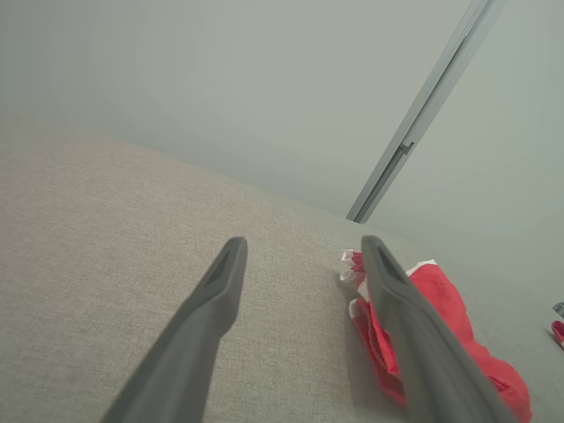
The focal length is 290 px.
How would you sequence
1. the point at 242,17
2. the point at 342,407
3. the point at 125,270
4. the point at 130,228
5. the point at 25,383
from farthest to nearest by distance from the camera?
the point at 242,17, the point at 130,228, the point at 125,270, the point at 342,407, the point at 25,383

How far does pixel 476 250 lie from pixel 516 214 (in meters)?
0.155

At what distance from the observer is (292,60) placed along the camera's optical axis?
1.916 ft

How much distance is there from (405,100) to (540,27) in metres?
0.329

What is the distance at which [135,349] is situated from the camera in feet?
0.591

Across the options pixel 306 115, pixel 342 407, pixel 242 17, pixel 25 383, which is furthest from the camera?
pixel 306 115

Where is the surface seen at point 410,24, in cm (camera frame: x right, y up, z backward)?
(26.2, 38.1, -55.4)

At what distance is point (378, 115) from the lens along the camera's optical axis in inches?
25.41

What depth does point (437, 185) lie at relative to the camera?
74.2 cm

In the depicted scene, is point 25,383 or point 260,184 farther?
point 260,184

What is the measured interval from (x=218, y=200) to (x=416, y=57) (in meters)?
0.531

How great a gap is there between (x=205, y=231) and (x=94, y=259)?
3.74 inches

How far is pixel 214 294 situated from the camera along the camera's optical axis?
8.1cm

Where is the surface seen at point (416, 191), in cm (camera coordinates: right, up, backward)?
(36.4, 5.3, -75.5)

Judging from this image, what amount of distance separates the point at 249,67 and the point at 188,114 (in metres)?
0.162

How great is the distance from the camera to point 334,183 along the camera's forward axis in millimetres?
730

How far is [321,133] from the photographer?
0.661 metres

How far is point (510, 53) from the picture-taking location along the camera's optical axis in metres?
0.581

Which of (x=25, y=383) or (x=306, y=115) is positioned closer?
(x=25, y=383)

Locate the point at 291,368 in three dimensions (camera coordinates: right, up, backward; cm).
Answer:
(0.7, -11.0, -20.4)

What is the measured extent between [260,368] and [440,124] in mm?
690

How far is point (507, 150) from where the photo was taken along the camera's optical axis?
688 mm

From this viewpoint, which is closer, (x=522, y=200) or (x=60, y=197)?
(x=60, y=197)
